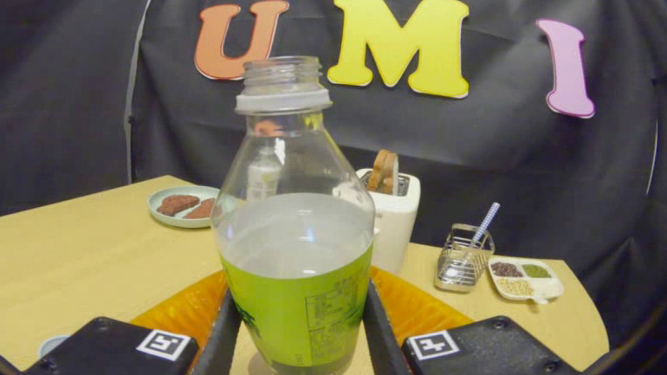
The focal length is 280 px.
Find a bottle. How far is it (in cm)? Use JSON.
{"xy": [294, 218], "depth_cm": 9.3}
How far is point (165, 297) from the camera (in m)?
0.304
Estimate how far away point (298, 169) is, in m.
0.098
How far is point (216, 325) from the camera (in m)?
0.088
